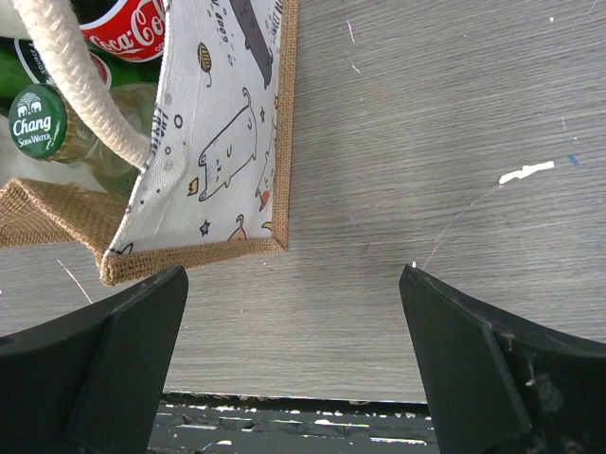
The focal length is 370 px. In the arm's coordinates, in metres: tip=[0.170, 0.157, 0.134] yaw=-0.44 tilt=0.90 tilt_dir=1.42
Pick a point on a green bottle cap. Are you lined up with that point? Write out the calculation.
Green bottle cap: at (36, 122)
Spot straight below the gripper: (355, 251)
Offset right in the image ~ -0.082 m
Offset up in the image ~ 0.057 m
Image right, in the arm's axes = (cos(yaw), sin(yaw)) = (cos(-0.44), sin(-0.44)) = (0.905, -0.426)
Image up, in the arm's axes = (-sin(yaw), cos(yaw)) = (0.426, 0.905)
Move = offset right * image right + offset up * image up = -0.082 * (0.905, -0.426) + 0.057 * (0.426, 0.905) = (-0.050, 0.087) m
New position = tip + move = (0.170, 0.157) + (-0.050, 0.087) = (0.120, 0.244) m
Length of the move = sqrt((-0.050)**2 + 0.087**2) = 0.100 m
Lined up (within 0.02 m)? 0.100 >= 0.02, so no
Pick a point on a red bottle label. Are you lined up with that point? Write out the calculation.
Red bottle label: at (127, 25)
Spot straight below the gripper: (355, 251)
Offset right in the image ~ -0.071 m
Offset up in the image ~ 0.106 m
Image right, in the arm's axes = (cos(yaw), sin(yaw)) = (cos(-0.44), sin(-0.44)) = (0.905, -0.426)
Image up, in the arm's axes = (-sin(yaw), cos(yaw)) = (0.426, 0.905)
Move = offset right * image right + offset up * image up = -0.071 * (0.905, -0.426) + 0.106 * (0.426, 0.905) = (-0.019, 0.126) m
New position = tip + move = (0.170, 0.157) + (-0.019, 0.126) = (0.151, 0.283) m
Length of the move = sqrt((-0.019)**2 + 0.126**2) = 0.127 m
Lined up (within 0.02 m)? 0.127 >= 0.02, so no
